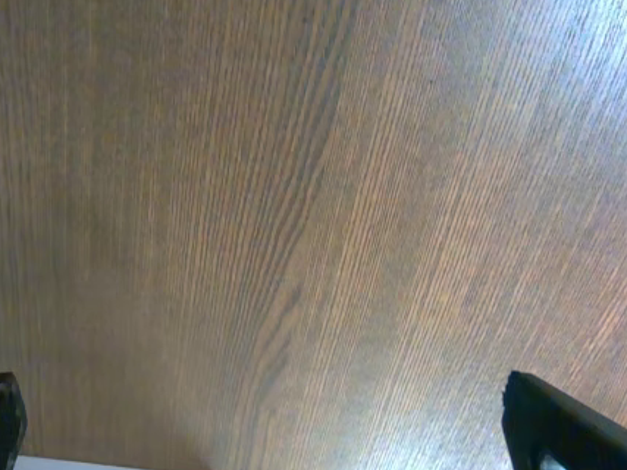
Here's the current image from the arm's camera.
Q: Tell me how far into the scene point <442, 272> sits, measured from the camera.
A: 292 millimeters.
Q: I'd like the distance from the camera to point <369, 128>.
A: 259 millimeters.
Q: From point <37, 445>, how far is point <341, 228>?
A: 293 millimeters.
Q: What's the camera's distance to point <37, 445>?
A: 348 millimeters.
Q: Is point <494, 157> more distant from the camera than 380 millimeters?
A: No.
